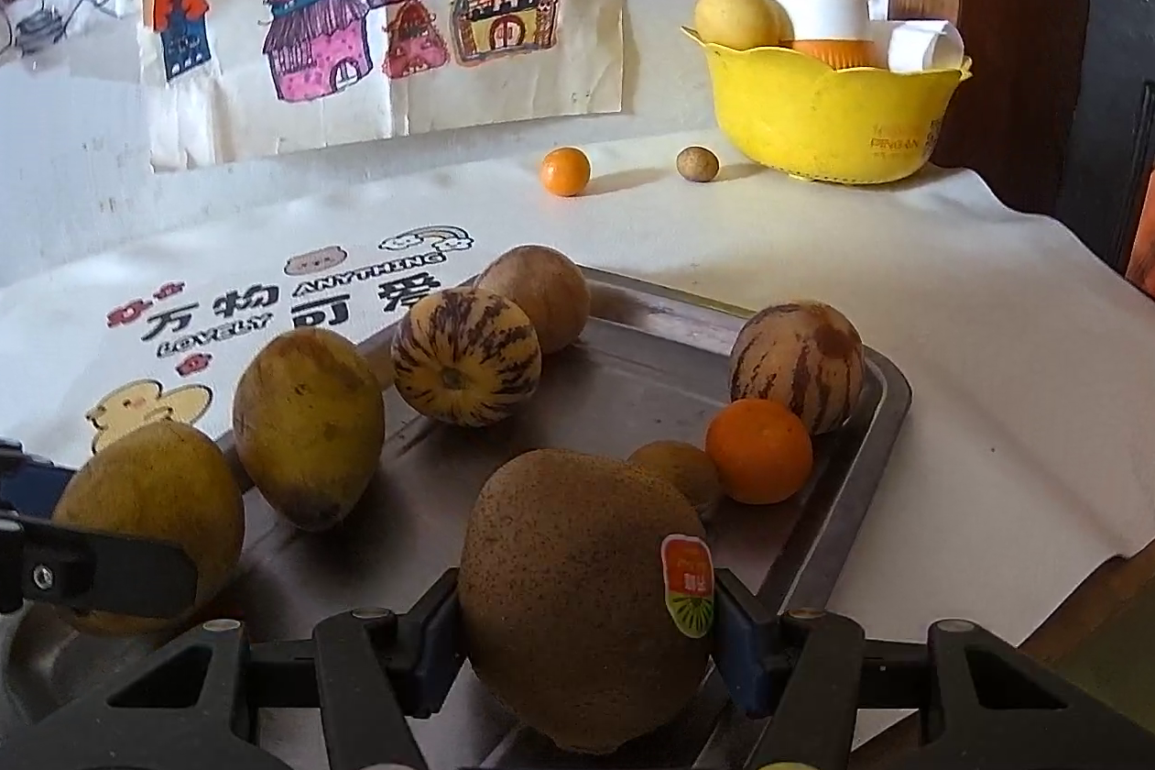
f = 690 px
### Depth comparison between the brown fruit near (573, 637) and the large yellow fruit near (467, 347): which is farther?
the large yellow fruit

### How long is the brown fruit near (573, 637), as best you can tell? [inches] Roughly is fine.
~2 inches

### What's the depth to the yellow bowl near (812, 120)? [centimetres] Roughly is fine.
~40 centimetres

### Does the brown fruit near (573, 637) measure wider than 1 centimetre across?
yes

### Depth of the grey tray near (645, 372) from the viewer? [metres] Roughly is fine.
~0.28 metres

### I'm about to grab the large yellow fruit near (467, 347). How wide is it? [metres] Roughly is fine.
~0.05 metres

